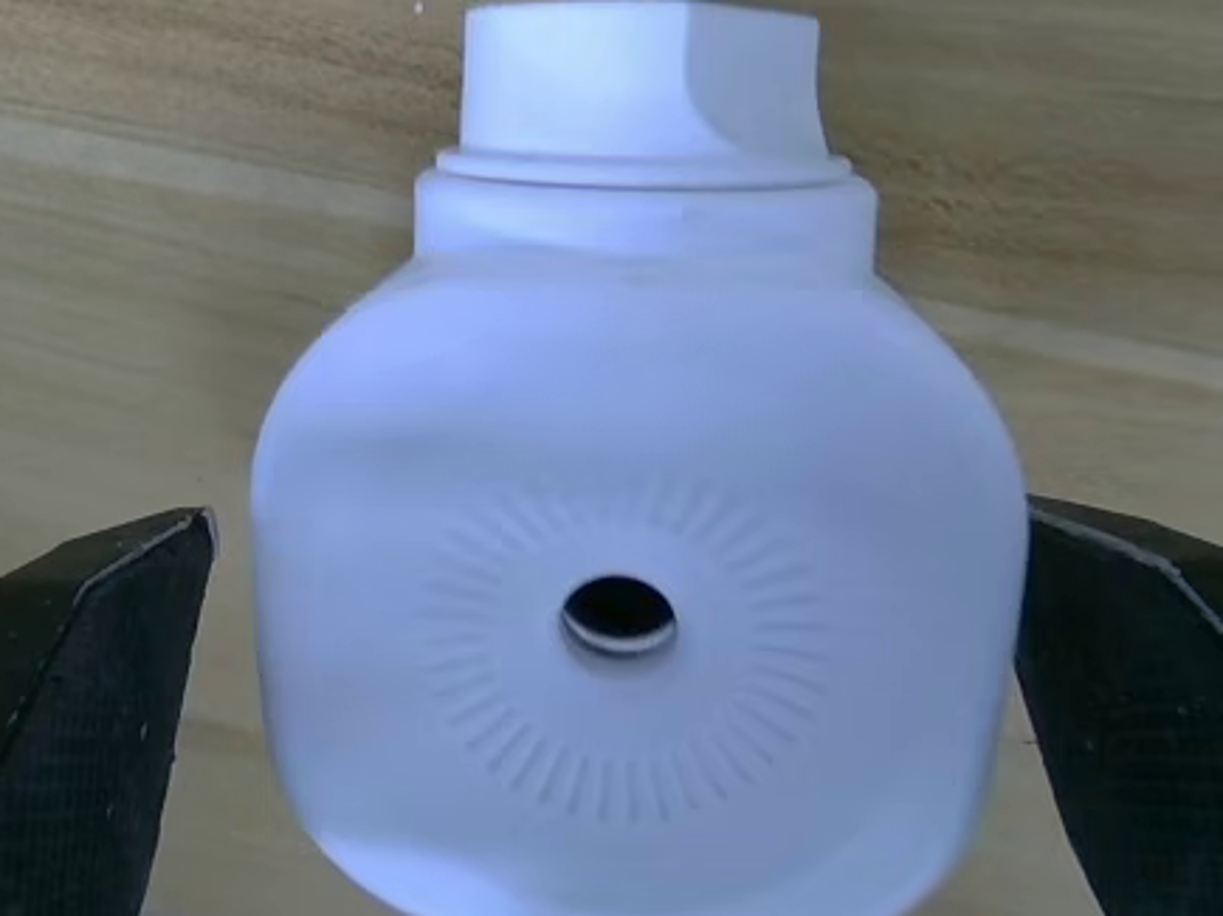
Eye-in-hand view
> Across, is the small white cap bigger than 2.4 cm?
Nope.
> How long do you think the small white cap is? Round it. Tell me briefly.
The real-world length of the small white cap comes to approximately 3 cm.
